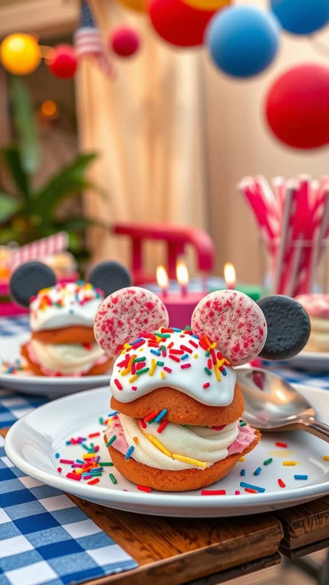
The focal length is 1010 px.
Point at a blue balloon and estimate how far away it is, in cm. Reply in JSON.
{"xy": [242, 40], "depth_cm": 258.3}
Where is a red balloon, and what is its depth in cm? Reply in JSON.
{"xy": [63, 61], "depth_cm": 380.5}
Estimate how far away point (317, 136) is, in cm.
255.5
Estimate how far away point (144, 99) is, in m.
4.851
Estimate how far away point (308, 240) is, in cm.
212.2
